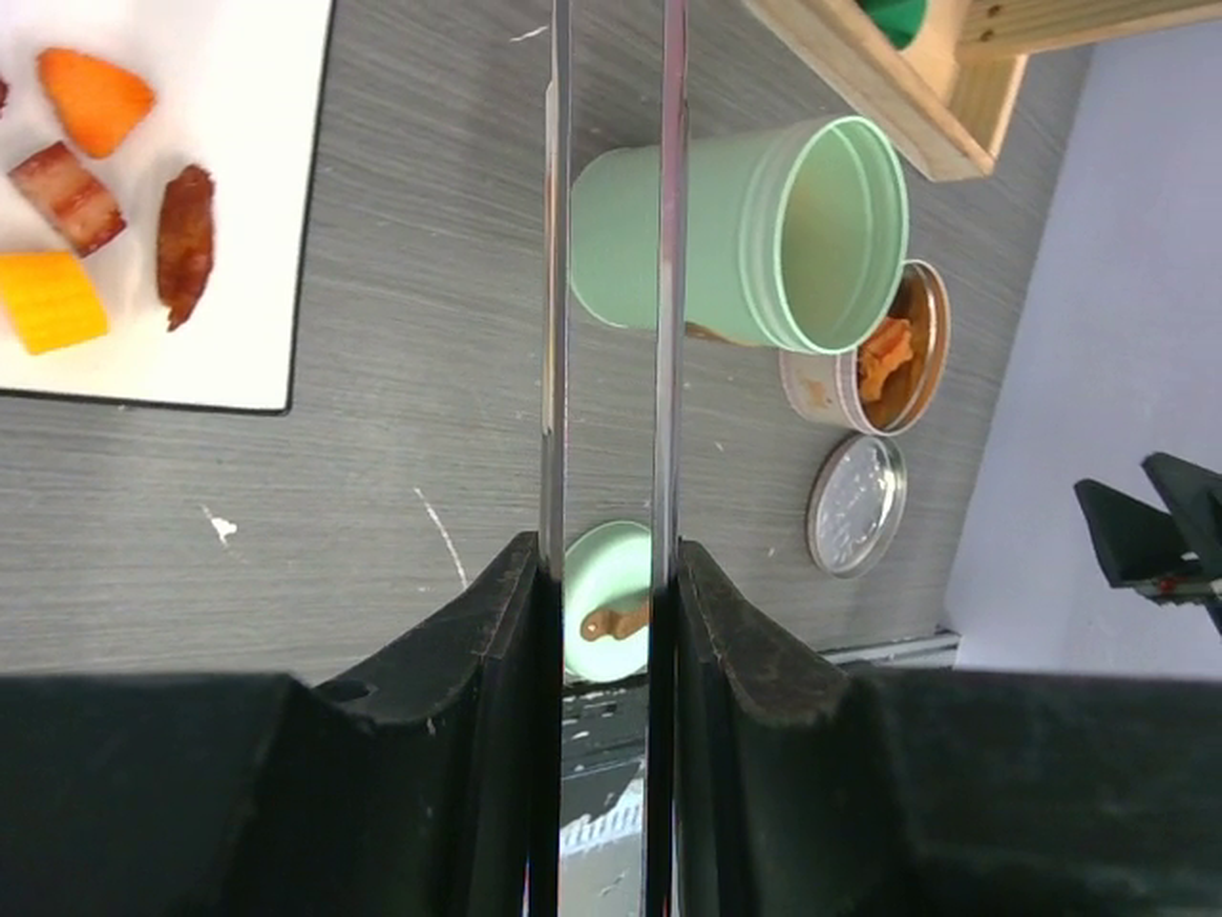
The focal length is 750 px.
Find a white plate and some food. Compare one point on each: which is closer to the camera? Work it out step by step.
White plate: at (231, 67), depth ≈ 29.6 cm
Food: at (100, 100), depth ≈ 26.5 cm
Compare the depths: 26.5 < 29.6
Answer: food
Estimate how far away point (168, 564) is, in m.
0.335
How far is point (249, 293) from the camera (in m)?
0.314
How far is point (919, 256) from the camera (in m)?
0.673
